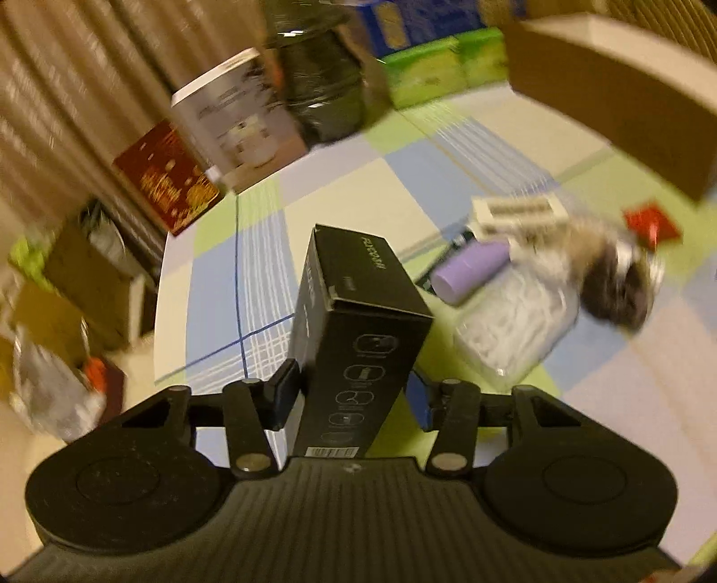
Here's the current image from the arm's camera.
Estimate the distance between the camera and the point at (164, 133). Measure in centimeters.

37

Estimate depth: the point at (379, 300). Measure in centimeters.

12

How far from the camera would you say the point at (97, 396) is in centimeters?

66

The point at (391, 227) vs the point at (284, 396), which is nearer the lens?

point at (284, 396)

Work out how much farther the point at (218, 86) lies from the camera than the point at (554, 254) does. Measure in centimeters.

14

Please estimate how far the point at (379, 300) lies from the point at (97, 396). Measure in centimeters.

93

